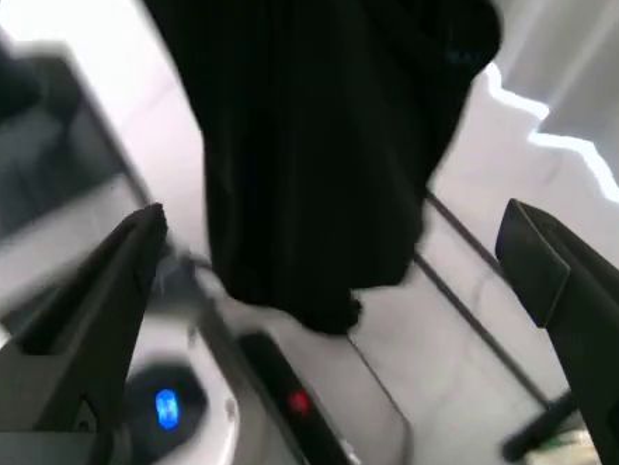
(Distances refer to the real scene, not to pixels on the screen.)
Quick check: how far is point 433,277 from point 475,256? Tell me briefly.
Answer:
Going straight from point 433,277 to point 475,256 covers 0.124 m.
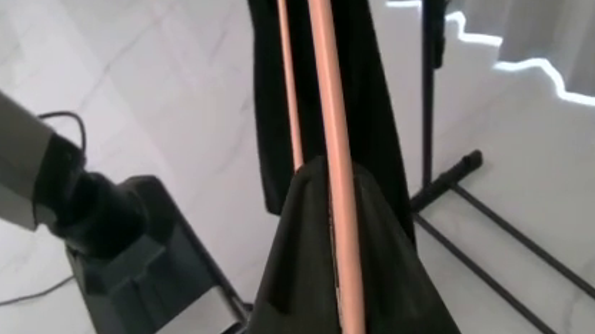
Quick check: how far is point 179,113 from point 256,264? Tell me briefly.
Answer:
Going straight from point 179,113 to point 256,264 covers 0.689 m.
